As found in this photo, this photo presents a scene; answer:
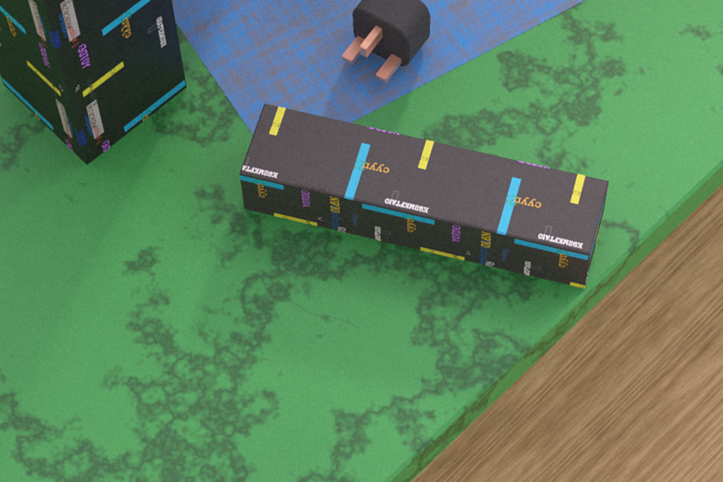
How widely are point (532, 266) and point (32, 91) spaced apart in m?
0.28

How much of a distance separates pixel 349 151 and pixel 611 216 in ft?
0.47

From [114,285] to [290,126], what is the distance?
0.12 meters

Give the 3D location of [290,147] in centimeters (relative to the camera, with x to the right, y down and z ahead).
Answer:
(-3.6, -4.8, 104.4)

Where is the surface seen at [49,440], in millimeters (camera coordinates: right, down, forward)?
(-155, 99, 1010)

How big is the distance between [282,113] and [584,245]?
171 mm

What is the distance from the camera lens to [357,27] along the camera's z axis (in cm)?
110.4

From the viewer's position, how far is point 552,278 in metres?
1.04

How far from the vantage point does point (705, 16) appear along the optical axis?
1.12m

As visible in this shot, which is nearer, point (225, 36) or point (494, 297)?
point (494, 297)

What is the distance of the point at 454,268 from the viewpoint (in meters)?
1.05

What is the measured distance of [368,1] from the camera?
1090 millimetres

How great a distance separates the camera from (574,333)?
1.95 m

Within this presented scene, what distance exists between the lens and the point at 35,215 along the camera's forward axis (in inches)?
42.20

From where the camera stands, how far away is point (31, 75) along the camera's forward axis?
3.462 feet

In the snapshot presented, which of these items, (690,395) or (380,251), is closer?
(380,251)

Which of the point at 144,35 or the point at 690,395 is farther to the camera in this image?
the point at 690,395
